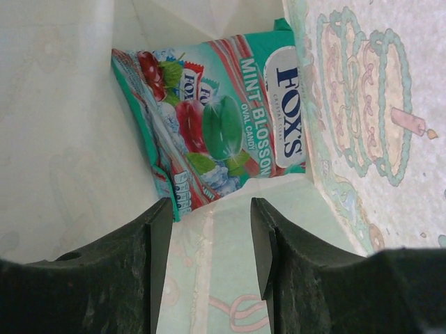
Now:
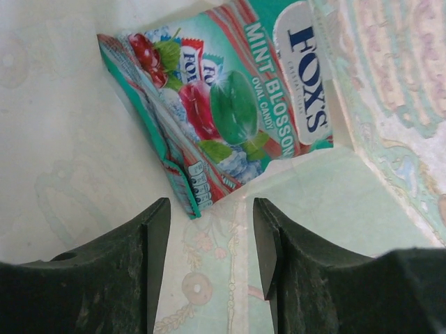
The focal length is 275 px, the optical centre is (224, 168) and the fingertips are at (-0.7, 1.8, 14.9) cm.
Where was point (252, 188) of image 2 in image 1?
[220, 205]
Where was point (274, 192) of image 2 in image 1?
[240, 212]
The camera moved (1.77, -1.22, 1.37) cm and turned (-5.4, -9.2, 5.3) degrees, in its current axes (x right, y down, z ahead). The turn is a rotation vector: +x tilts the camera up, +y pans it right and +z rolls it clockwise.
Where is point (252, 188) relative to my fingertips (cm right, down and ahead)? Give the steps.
Match in image 1: (220, 205)
Lens distortion: small
With the camera's turn undone = (220, 205) rotated by (5.4, 9.2, -5.3) degrees = (267, 177)
Parallax in x = 267 - 252 = 15 px
Pixels from centre = 267 - 224 = 43 px
Depth = (focal length * move right - pixels from centre * move ahead) / parallax = (275 * 1.77 - 43 * 1.37) / 15 = (486.75 - 58.91) / 15 = 427.84 / 15 = 28.5 cm
Right of the camera = (x - centre x) * depth / focal length = (252 - 224) * 28.5 / 275 = 2.9 cm
Down from the camera = (y - centre y) * depth / focal length = (188 - 168) * 28.5 / 275 = 2.1 cm
From the fingertips = (right, down, depth) - fingertips = (2.9, 2.1, 28.5) - (-0.7, 1.8, 14.9) = (3.6, 0.3, 13.6) cm
Between the fingers? no
